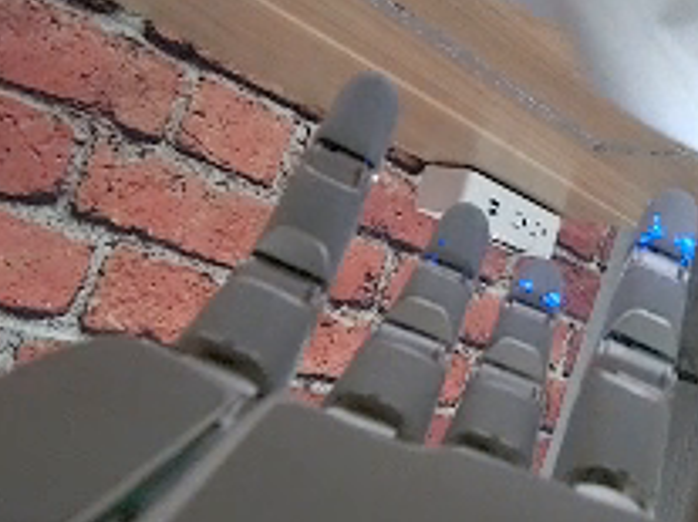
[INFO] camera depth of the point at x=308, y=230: 14.5 centimeters
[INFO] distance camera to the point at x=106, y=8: 60.0 centimeters
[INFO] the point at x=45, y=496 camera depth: 6.9 centimeters
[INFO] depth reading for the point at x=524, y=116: 48.4 centimeters
